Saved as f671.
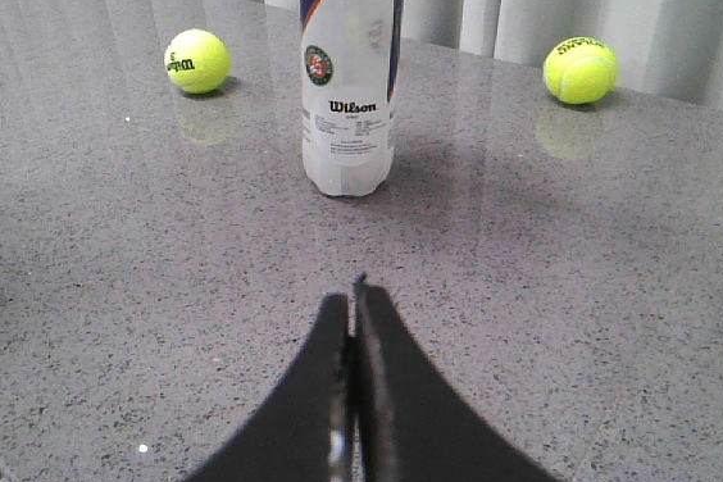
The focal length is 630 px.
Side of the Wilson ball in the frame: left.
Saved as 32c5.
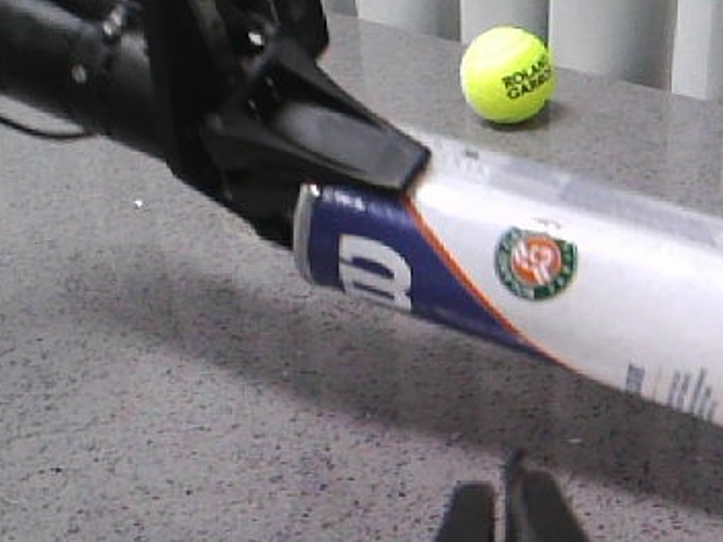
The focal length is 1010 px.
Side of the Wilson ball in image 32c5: right.
